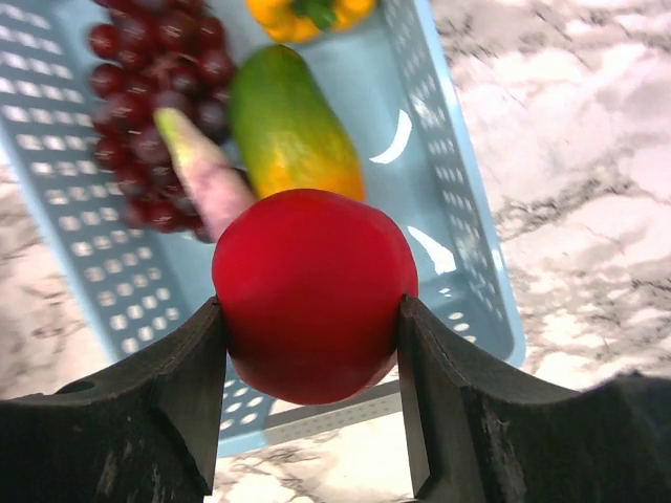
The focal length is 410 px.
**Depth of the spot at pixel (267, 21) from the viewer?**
20.4 cm

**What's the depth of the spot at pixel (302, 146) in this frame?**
20.5 cm

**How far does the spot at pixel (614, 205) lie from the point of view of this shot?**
26.1 cm

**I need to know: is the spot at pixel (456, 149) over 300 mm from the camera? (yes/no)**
No

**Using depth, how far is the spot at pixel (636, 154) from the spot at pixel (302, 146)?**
21.0 cm

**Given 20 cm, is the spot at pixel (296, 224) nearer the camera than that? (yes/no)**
Yes

